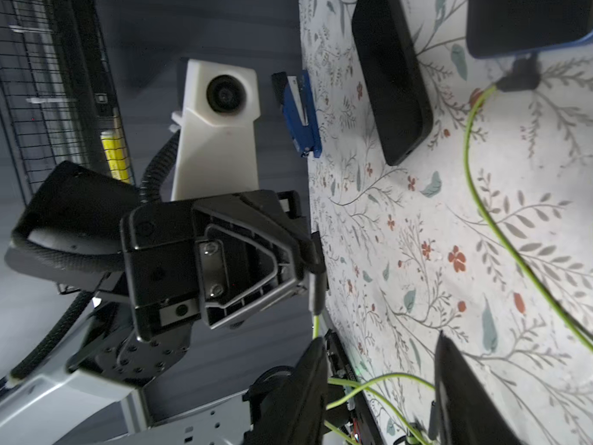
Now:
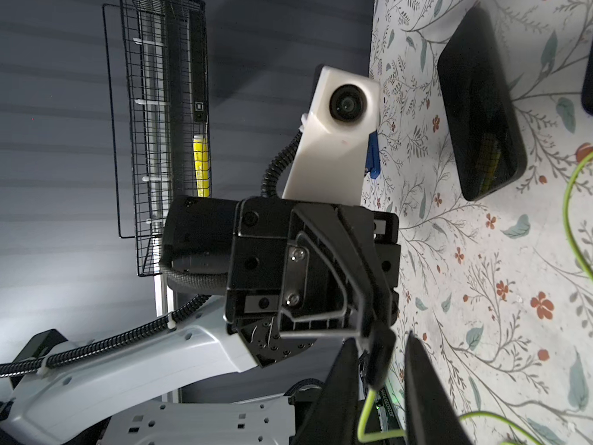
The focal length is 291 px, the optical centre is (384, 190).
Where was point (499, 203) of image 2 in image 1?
[415, 164]
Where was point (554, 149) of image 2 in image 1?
[453, 100]
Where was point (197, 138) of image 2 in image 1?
[105, 134]
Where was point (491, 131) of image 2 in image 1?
[399, 90]
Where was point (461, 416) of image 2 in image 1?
[407, 376]
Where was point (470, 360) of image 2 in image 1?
[408, 322]
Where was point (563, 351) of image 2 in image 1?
[475, 300]
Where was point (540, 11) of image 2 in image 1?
out of view
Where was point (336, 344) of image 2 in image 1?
[306, 329]
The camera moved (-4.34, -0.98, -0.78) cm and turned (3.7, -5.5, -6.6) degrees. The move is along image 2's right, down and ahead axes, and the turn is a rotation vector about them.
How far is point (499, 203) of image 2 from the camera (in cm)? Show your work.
Same point in image 1: (415, 164)
Lens distortion: small
Without the rotation = (415, 164) rotated by (-3.7, 5.5, 6.6) degrees = (445, 188)
Parallax in x = 445 - 499 = -54 px
Pixels from centre = 445 - 384 = 61 px
Depth = (focal length · move right - pixels from centre · move ahead) / parallax = (291 · (-4.34) - 61 · (-0.78)) / (-54) = (-1262.94 - (-47.58)) / (-54) = -1215.36 / (-54) = 22.5 cm
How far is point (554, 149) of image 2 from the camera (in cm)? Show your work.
Same point in image 1: (453, 100)
Lens distortion: small, but non-square pixels can throw off triangulation
Depth ≈ 18.3 cm
